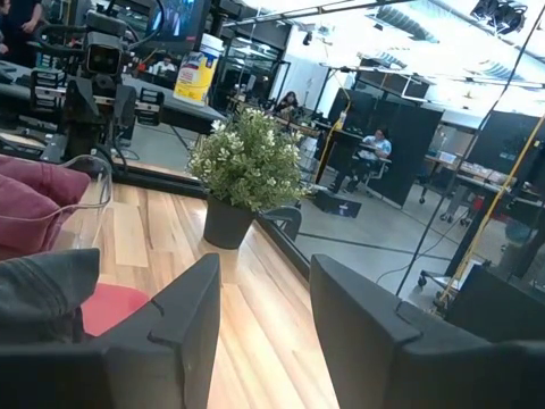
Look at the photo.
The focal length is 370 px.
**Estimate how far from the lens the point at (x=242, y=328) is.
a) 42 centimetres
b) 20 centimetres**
a

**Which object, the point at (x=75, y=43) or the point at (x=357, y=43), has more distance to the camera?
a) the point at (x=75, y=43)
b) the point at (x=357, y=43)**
b

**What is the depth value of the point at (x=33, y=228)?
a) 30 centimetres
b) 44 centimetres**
a

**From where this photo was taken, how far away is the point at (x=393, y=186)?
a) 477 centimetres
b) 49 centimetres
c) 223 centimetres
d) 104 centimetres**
a

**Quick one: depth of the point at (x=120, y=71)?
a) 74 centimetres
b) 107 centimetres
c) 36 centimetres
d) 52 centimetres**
d

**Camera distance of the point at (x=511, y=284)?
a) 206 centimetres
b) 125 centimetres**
a

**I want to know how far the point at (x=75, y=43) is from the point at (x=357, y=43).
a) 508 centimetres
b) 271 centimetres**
a

